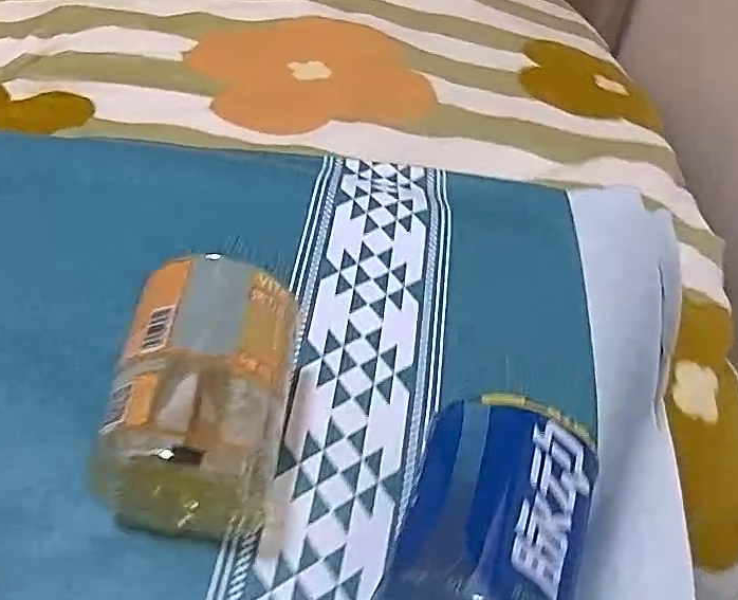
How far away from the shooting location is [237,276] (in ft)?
0.704

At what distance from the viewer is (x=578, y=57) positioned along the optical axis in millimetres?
930

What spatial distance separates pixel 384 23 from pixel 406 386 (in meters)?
0.733

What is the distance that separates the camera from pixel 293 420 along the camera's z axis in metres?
0.249

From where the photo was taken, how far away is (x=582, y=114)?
2.591 ft

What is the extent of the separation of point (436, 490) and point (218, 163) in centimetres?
22.4

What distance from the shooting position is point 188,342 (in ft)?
0.637

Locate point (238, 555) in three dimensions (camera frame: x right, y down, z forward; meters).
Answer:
(-0.045, 0.088, 0.210)

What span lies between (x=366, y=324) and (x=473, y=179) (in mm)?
141

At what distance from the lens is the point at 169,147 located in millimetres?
349

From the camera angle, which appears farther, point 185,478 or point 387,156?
point 387,156

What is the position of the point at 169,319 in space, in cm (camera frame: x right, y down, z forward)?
(-6.3, 0.5, 20.1)

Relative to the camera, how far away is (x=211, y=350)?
0.194 m

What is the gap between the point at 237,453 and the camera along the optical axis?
0.182 m

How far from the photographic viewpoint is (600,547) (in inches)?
7.53

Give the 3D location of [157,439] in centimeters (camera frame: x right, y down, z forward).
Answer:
(-6.0, 3.9, 17.4)

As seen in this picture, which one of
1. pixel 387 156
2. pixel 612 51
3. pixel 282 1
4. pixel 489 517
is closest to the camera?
pixel 489 517

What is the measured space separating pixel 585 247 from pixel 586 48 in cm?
77.9

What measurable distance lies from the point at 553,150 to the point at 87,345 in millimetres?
600

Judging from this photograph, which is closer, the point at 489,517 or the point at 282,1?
the point at 489,517

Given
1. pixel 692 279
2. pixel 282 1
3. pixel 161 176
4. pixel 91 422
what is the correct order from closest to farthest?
pixel 91 422 → pixel 161 176 → pixel 692 279 → pixel 282 1

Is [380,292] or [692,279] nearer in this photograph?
[380,292]

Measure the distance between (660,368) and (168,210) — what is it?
0.234 meters
